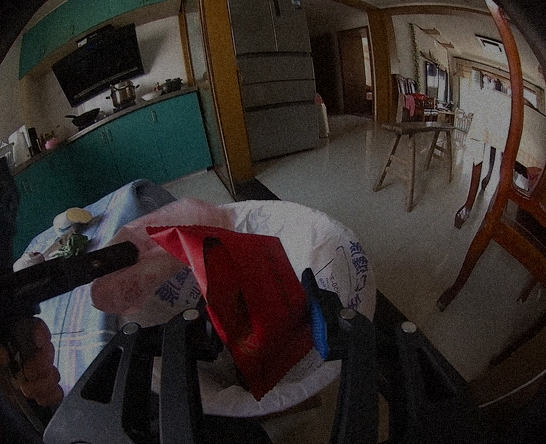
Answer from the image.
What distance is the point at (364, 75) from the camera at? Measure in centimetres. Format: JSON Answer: {"answer_cm": 343.7}
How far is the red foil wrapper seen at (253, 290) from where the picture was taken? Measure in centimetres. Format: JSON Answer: {"answer_cm": 8.4}
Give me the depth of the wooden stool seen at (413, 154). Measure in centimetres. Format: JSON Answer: {"answer_cm": 87.3}
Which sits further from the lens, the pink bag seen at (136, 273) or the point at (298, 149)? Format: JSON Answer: {"answer": "point at (298, 149)"}
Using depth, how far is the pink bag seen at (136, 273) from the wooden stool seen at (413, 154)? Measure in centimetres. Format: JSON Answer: {"answer_cm": 119.3}
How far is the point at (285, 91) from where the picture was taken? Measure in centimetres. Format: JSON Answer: {"answer_cm": 155.6}
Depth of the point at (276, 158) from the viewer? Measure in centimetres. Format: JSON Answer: {"answer_cm": 185.7}
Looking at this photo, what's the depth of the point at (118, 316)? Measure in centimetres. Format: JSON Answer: {"answer_cm": 15.6}
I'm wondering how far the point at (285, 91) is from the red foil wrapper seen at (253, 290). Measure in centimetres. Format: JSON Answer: {"answer_cm": 187.0}
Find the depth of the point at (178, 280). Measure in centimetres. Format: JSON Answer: {"answer_cm": 29.0}
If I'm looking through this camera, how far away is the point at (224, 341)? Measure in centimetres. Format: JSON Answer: {"answer_cm": 6.9}
